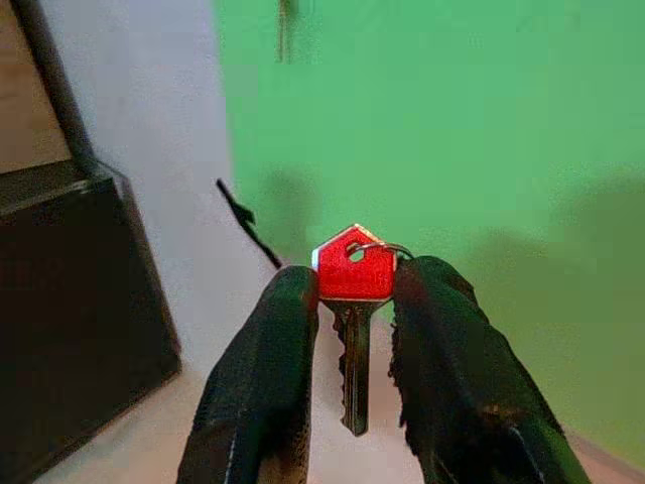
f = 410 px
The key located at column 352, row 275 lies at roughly 0.106 m from the camera.
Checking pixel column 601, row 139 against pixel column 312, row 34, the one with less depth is pixel column 601, row 139.
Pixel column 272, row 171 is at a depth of 0.366 m.
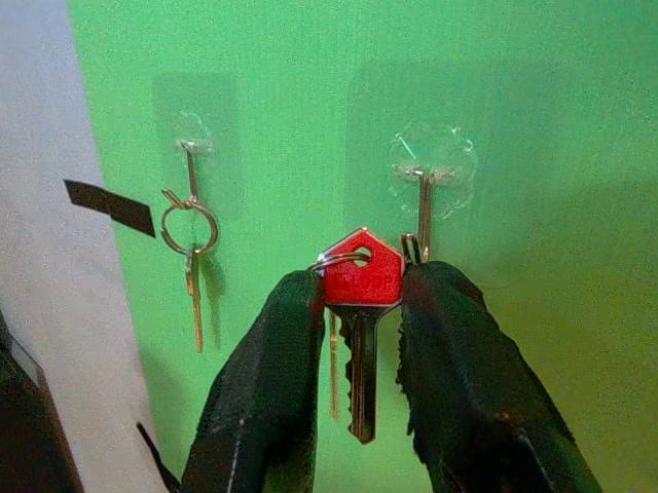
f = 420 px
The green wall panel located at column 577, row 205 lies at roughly 0.084 m from the camera.
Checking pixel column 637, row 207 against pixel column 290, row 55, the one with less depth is pixel column 637, row 207.
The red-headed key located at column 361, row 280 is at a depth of 0.107 m.
